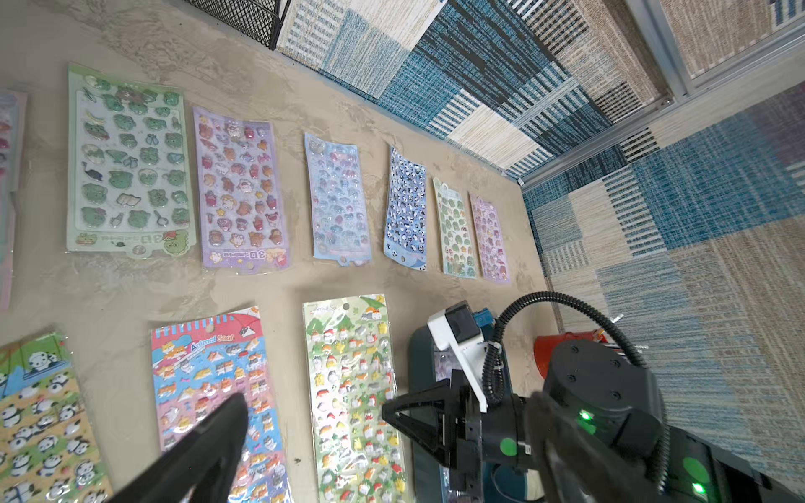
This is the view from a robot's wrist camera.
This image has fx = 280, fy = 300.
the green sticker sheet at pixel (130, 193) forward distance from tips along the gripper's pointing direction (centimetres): 21.4
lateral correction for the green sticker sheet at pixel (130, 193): left
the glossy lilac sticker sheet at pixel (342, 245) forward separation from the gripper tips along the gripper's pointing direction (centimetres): 30.4
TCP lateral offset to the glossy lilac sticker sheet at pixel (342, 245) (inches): left by 2.7
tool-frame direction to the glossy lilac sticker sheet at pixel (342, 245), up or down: down
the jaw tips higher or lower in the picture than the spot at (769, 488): higher
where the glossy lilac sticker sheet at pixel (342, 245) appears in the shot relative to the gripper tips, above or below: above
